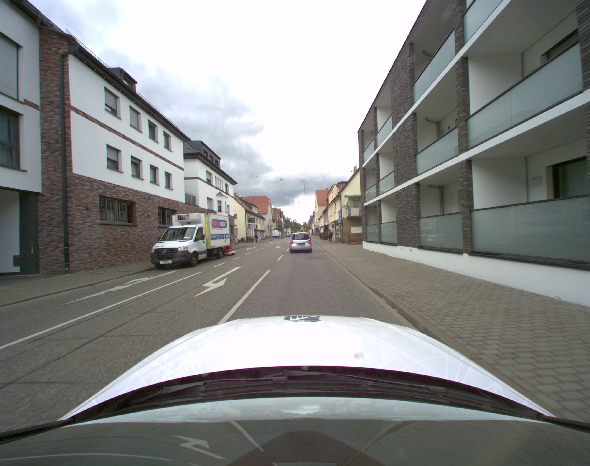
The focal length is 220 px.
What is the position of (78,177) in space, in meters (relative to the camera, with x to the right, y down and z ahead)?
(-9.91, -2.39, 9.90)

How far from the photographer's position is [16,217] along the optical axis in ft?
30.8

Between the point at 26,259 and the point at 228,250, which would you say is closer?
the point at 26,259

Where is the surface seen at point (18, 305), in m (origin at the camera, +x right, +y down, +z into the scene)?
(-7.59, 1.95, 5.96)

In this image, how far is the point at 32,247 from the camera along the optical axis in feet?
30.8

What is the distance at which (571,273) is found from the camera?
3900mm

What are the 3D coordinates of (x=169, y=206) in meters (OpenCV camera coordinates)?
(-9.86, -1.86, 16.81)

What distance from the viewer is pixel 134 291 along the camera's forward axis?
269 inches

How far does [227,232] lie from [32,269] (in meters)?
9.20

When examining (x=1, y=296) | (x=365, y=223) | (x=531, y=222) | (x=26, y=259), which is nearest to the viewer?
(x=531, y=222)

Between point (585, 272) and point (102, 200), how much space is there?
55.2 feet

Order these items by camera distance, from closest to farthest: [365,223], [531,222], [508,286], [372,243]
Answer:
[531,222] < [508,286] < [372,243] < [365,223]

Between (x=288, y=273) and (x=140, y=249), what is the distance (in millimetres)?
10480

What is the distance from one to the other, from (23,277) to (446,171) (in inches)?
684

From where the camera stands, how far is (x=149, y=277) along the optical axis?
9674mm

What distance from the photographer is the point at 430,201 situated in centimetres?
1006

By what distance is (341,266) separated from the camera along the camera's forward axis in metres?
10.1

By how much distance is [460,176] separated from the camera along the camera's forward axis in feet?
21.4

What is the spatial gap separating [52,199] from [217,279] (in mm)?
8665

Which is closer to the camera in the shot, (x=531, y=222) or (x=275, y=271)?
(x=531, y=222)

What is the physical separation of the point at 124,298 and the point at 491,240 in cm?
995

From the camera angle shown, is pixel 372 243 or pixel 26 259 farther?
pixel 372 243

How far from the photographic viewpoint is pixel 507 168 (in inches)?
249
